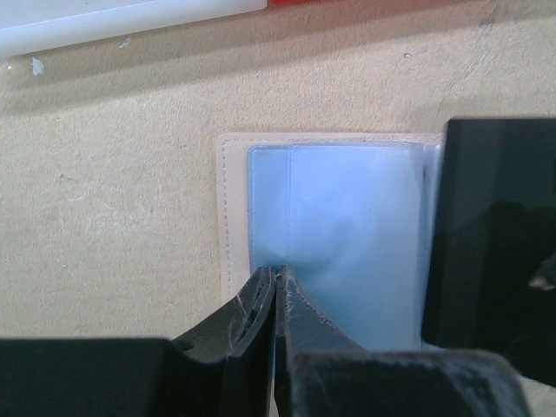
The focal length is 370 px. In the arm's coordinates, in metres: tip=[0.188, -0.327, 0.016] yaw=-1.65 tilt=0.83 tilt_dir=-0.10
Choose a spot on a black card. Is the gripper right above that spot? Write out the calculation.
Black card: at (537, 173)
Spot straight below the gripper: (276, 271)
Gap right in the picture ≈ 0.100 m
Gap up in the picture ≈ 0.040 m
Picture right, in the arm's axes = (cos(yaw), sin(yaw)) = (cos(-1.65), sin(-1.65)) = (-0.079, -0.997)
Picture up, in the arm's axes = (-sin(yaw), cos(yaw)) = (0.997, -0.079)
Move = gap right × picture right + gap up × picture up = 0.100 × (-0.079, -0.997) + 0.040 × (0.997, -0.079) = (0.032, -0.103) m
Goal = tip + move = (0.188, -0.327) + (0.032, -0.103) = (0.220, -0.430) m
Length of the move = √(0.032² + (-0.103)²) = 0.108 m
Lined up (within 0.02 m)? 0.108 ≥ 0.02, so no
